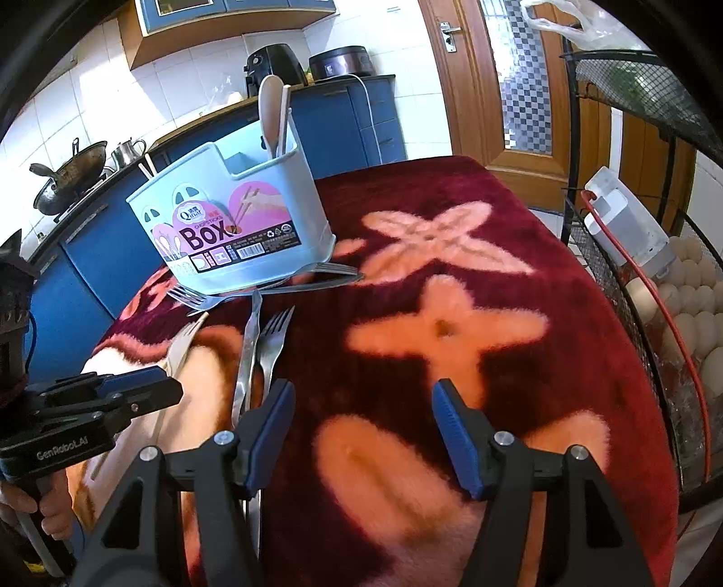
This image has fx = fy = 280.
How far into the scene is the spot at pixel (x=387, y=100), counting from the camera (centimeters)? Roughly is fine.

114

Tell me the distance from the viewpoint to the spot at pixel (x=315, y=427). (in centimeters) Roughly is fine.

13

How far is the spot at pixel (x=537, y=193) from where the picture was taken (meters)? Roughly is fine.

1.12

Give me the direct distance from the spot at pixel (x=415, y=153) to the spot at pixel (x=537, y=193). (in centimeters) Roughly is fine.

73

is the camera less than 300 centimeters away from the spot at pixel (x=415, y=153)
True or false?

true

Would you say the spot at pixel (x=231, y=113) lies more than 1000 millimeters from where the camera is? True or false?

false

